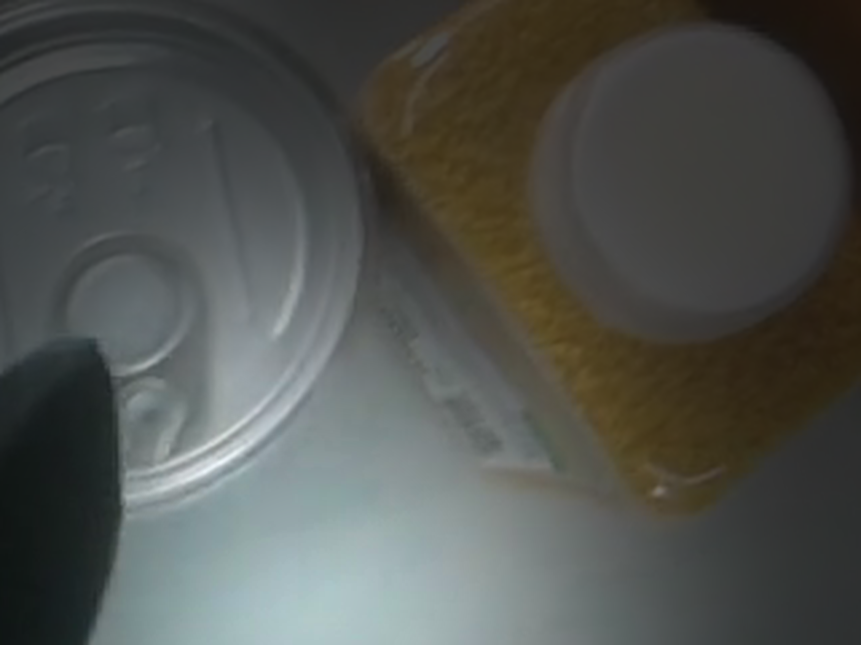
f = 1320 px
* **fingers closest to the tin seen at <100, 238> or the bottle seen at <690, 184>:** the bottle
